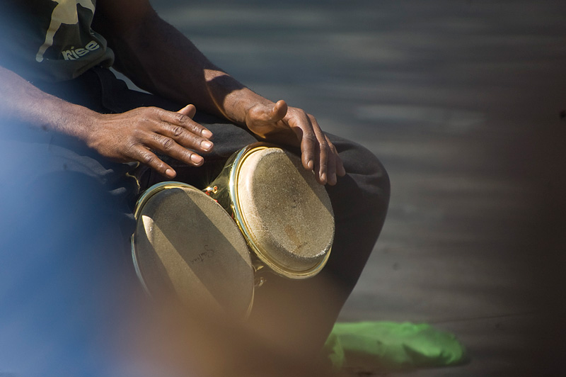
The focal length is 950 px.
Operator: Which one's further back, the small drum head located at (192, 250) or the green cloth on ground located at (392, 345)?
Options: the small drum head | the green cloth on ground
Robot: the green cloth on ground
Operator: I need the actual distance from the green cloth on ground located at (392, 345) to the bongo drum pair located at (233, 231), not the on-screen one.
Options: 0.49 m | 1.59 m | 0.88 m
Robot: 0.49 m
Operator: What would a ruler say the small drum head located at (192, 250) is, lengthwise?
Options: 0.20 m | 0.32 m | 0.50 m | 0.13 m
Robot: 0.20 m
